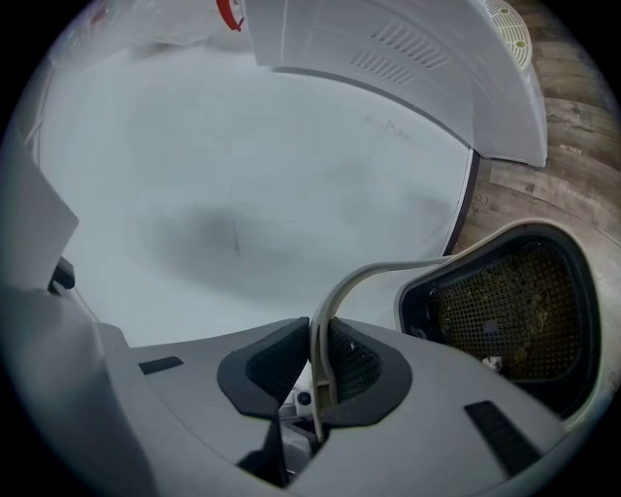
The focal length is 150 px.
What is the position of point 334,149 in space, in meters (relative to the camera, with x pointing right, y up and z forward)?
(0.042, 0.225, 0.296)

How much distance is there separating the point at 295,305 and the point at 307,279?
0.382 feet

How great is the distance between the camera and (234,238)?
13.38 inches

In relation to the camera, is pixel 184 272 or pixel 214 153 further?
pixel 184 272

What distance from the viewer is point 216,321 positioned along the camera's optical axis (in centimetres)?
44.9

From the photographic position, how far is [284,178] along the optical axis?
12.04 inches

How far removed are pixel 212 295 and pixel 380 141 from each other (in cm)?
65.3

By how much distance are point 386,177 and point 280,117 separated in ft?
0.965

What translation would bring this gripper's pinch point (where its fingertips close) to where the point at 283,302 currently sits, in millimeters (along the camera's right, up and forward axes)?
(-99, -127, 356)

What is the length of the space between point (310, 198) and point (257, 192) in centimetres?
12.4

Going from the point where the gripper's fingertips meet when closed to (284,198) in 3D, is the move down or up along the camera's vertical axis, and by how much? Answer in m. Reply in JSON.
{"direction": "up", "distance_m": 0.167}

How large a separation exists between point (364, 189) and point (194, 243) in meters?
0.462

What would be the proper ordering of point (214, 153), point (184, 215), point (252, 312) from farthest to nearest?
point (252, 312)
point (184, 215)
point (214, 153)

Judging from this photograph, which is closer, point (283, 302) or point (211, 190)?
point (211, 190)

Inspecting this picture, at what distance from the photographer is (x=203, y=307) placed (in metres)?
0.411

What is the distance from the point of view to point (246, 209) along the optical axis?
1.042ft

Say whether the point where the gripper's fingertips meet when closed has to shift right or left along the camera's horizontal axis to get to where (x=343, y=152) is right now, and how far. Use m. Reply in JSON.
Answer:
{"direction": "right", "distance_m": 0.070}

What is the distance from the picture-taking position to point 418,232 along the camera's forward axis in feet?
1.491

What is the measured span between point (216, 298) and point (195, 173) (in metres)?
0.367

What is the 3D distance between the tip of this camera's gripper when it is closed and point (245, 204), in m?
0.299

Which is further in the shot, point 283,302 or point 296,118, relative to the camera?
point 283,302

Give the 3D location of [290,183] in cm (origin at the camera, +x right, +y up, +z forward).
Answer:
(-5.7, 14.5, 31.4)

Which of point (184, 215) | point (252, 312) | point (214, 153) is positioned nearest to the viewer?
point (214, 153)

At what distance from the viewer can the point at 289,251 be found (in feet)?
1.272

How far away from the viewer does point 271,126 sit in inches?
9.85

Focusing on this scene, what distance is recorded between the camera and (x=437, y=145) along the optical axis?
1.059 feet

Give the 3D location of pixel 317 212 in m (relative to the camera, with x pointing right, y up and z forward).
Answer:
(0.005, 0.088, 0.356)
